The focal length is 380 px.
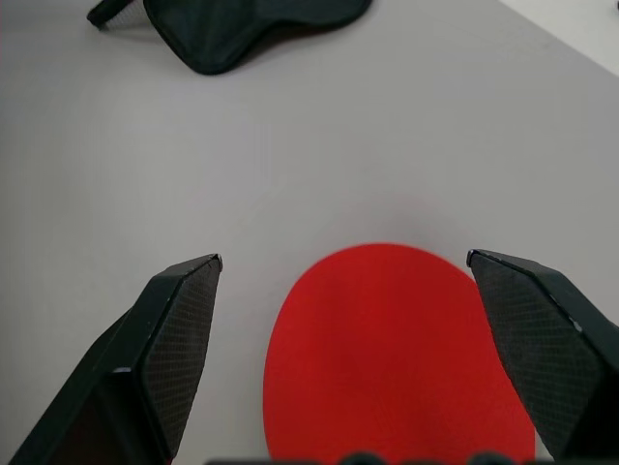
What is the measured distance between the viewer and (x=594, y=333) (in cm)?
6.1

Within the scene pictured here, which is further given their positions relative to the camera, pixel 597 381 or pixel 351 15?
pixel 351 15

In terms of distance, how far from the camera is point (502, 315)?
8.6 cm

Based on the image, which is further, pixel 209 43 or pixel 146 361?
pixel 209 43

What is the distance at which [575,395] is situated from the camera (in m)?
0.063

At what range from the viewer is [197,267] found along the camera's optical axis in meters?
0.085

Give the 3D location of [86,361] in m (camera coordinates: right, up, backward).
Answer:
(-0.034, -0.020, -0.059)

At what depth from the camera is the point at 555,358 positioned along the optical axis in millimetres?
67

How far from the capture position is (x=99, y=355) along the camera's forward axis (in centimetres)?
6.0

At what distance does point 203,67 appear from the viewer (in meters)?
0.312

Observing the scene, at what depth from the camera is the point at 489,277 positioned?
0.093 meters

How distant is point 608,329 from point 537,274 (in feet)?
0.050

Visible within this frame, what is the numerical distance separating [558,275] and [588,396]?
2.3 cm

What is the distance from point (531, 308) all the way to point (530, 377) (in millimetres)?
14

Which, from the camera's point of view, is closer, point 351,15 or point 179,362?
point 179,362

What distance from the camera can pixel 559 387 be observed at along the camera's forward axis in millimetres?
67

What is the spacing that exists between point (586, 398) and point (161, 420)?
70mm

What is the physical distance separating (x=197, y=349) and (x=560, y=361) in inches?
2.75

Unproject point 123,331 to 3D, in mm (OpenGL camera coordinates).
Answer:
(-30, -17, -63)

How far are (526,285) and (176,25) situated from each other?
1.114ft

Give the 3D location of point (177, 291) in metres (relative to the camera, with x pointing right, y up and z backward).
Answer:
(-0.024, -0.011, -0.072)
